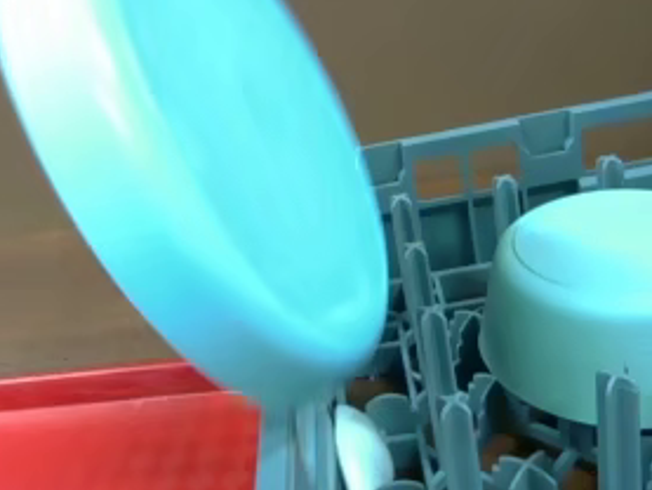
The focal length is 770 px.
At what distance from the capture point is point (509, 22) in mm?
566

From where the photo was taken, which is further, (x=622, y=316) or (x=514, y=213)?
(x=514, y=213)

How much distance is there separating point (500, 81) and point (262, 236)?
447 mm

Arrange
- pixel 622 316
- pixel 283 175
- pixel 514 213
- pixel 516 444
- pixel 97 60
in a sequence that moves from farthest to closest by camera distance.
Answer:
pixel 514 213, pixel 516 444, pixel 622 316, pixel 283 175, pixel 97 60

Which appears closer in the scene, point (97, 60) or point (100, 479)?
point (97, 60)

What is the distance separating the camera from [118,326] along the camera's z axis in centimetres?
51.5

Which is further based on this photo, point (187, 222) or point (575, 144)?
point (575, 144)

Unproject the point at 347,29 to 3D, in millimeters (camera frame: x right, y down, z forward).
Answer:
(16, -165, 581)

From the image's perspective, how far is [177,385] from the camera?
0.431 meters

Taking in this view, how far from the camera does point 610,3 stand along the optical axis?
1.814 feet

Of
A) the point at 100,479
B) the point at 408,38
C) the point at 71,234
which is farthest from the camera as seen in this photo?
the point at 71,234

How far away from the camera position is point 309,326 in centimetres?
18.5

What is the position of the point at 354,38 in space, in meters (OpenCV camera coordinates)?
(0.022, -0.159, 0.584)

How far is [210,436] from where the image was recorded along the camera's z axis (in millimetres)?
395

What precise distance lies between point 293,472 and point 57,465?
0.218 m

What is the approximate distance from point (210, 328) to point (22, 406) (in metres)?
0.327

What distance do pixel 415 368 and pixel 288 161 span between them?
20.2 centimetres

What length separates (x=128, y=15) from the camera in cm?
16.7

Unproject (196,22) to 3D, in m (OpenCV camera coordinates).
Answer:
(-0.035, -0.059, 0.201)

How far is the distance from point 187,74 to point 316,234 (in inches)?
2.33

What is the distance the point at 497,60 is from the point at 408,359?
28.8 cm

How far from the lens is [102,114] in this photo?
0.508ft

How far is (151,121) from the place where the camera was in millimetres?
159
